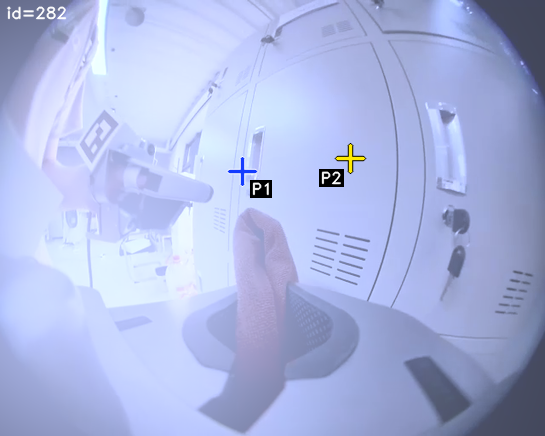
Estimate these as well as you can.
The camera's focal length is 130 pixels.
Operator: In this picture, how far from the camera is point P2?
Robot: 13.3cm
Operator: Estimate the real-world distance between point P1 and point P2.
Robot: 20.3cm
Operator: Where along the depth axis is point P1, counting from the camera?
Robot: 25.8cm
